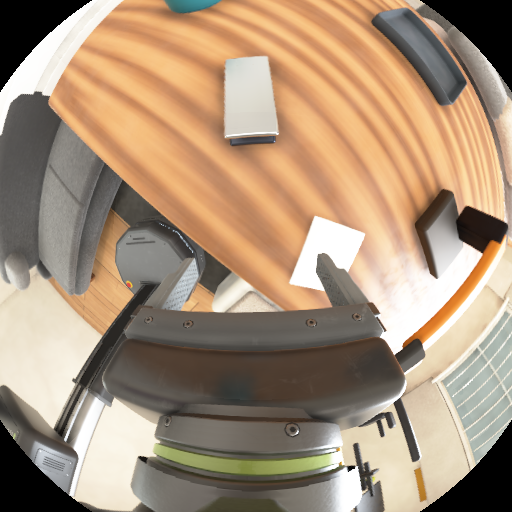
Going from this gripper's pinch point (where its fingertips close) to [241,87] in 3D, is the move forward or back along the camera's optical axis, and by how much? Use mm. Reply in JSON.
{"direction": "back", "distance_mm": 36}

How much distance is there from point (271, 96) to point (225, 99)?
0.045 meters

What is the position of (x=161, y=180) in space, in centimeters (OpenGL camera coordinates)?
(-11.8, 9.4, -19.4)

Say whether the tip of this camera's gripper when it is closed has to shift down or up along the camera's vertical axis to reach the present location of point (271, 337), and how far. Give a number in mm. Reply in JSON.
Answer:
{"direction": "down", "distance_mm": 22}

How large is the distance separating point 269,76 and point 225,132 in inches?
3.35

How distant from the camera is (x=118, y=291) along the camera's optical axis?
50.42 inches

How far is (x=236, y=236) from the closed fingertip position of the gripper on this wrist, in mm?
74

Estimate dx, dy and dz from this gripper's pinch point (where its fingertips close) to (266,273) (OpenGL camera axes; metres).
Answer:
(0.014, -0.015, -0.084)

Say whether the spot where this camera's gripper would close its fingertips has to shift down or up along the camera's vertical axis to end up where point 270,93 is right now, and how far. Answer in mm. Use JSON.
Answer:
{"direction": "up", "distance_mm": 166}

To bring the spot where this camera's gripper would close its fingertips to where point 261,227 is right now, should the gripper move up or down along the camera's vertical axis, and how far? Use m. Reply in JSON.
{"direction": "up", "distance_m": 0.043}

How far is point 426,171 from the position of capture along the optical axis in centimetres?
16.9

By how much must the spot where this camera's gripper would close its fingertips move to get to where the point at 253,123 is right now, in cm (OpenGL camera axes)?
(-0.2, 12.8, 2.8)

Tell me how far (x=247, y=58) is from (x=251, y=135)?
4.50 inches

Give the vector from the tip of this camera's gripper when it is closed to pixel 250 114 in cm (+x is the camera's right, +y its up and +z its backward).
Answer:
(-0.5, 13.9, 3.0)

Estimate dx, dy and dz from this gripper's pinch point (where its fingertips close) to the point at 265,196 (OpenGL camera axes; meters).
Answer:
(0.011, 0.077, -0.040)

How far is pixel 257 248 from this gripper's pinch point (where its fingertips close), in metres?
0.071

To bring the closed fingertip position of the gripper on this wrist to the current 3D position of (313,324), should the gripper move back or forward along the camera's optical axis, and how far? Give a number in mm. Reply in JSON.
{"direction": "back", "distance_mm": 98}

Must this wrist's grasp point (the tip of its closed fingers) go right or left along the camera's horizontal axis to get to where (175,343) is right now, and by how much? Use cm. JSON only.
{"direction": "left", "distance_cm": 3.1}

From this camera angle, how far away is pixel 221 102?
15.4 cm

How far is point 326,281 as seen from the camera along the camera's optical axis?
13.4 cm
